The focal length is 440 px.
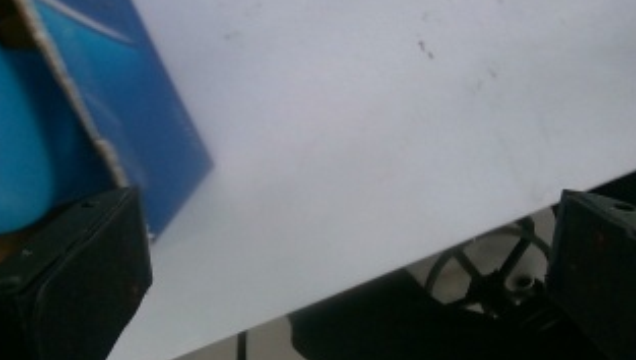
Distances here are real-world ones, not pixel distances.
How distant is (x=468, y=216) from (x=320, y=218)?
12.0cm

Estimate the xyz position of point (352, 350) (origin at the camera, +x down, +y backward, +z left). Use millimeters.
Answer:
(193, -501, -39)

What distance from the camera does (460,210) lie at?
35.6cm

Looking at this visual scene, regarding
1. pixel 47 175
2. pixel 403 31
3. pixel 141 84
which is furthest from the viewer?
pixel 403 31

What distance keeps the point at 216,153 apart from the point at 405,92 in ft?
0.477

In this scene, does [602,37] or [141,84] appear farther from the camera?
[602,37]

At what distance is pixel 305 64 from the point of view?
0.312m

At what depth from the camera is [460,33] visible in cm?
32.1

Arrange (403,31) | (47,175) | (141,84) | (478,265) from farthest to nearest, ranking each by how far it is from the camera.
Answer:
(478,265) > (403,31) > (141,84) > (47,175)

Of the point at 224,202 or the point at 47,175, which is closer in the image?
the point at 47,175

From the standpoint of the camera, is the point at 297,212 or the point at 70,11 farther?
the point at 297,212

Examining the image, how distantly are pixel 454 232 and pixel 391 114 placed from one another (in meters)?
0.111

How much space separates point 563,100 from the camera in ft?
1.130

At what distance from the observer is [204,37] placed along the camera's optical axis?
0.300m

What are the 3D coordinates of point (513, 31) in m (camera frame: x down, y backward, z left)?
(-0.109, -0.326, -0.143)

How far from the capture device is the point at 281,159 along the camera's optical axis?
1.071 feet

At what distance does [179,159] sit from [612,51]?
32.7cm

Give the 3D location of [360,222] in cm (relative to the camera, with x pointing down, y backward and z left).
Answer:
(3.3, -34.7, -3.3)

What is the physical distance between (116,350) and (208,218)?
133 millimetres

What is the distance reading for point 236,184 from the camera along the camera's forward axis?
327 millimetres

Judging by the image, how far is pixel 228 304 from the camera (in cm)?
34.9

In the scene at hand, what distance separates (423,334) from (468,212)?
19.4cm

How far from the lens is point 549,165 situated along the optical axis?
0.356m
